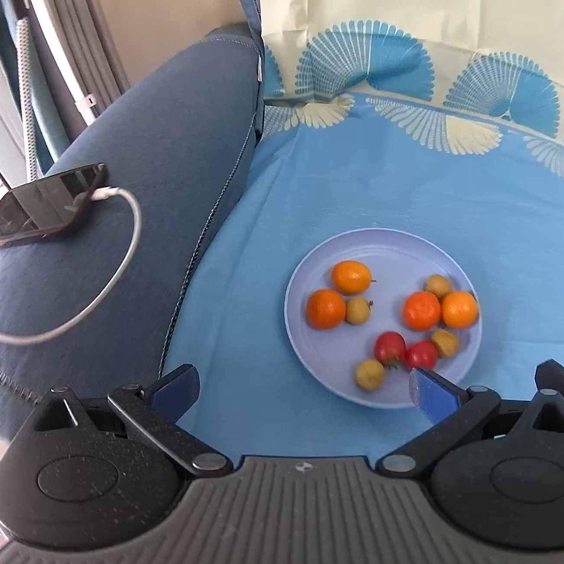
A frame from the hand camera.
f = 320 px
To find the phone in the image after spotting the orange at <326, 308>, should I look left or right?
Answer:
Left.
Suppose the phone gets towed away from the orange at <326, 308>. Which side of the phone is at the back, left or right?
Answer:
Right.
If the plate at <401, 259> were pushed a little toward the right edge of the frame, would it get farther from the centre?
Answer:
Yes.
